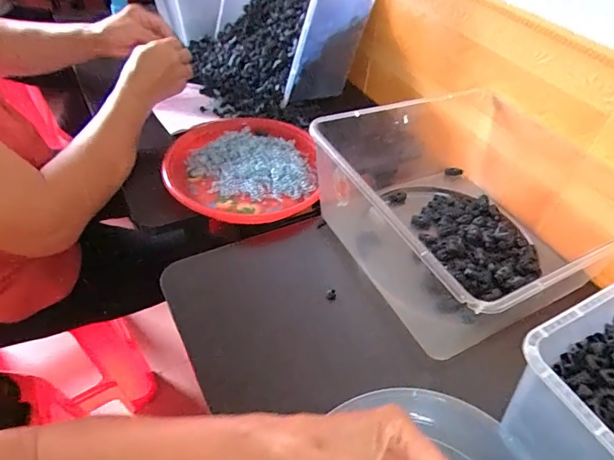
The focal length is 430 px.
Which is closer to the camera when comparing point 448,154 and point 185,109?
point 448,154

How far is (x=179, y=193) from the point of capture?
23.09 inches

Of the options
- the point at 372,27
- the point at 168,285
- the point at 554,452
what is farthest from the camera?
the point at 372,27

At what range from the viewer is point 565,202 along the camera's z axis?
1.822ft

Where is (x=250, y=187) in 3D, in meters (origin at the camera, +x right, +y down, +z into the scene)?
(-0.081, -0.061, 0.626)

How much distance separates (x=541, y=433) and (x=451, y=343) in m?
0.133

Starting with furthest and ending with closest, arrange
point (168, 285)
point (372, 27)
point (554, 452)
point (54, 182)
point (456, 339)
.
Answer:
point (372, 27)
point (54, 182)
point (168, 285)
point (456, 339)
point (554, 452)

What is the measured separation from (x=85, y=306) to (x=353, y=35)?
66.0cm

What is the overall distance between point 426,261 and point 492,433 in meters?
0.162

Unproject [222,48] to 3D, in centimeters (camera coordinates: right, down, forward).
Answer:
(-17.1, -37.1, 88.2)

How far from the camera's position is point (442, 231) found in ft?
1.926

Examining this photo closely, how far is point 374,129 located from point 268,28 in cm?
44.3

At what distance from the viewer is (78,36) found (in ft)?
2.568

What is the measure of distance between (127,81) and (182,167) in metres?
0.153

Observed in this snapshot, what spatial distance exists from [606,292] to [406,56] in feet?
2.073

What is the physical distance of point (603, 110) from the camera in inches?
18.95

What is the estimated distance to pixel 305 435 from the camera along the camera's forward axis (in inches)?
10.09

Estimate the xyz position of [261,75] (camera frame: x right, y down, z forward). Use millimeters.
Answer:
(-85, -290, 805)

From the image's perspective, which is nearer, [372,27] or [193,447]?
[193,447]

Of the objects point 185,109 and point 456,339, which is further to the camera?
point 185,109

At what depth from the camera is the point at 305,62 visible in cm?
74.0

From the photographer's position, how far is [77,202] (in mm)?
591

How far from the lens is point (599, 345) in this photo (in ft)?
1.225
